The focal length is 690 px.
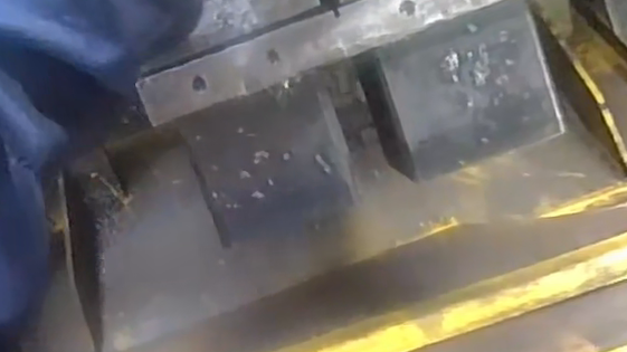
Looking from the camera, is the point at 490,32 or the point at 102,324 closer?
the point at 490,32

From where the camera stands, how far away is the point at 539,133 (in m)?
0.424

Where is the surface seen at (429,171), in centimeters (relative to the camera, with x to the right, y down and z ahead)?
(6.9, -0.3, 42.7)

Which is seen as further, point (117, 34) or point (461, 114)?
point (461, 114)

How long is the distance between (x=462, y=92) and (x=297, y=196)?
0.116 meters

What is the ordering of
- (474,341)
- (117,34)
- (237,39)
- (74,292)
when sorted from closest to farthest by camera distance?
(117,34)
(237,39)
(474,341)
(74,292)

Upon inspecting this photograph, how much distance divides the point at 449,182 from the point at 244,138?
1.292ft

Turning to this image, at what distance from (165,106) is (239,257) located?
36.0cm

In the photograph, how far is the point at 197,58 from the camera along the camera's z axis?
0.389 metres

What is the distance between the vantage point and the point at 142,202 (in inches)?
32.18

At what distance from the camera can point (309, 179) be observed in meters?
0.421

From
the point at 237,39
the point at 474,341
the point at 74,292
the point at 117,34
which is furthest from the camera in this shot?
the point at 74,292

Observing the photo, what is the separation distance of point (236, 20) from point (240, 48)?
0.016m

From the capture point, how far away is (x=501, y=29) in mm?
413

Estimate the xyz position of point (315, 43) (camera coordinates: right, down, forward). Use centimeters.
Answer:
(0.0, -7.6, 39.4)

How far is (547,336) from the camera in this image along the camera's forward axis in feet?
1.530

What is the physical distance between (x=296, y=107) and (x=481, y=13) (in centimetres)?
11.8

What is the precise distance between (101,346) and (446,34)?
19.64 inches

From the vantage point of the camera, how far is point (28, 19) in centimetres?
19.9

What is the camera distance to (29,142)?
0.209 metres

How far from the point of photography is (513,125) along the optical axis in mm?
423

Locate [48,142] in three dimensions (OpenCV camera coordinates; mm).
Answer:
(-88, -11, 220)

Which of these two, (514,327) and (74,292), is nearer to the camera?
(514,327)
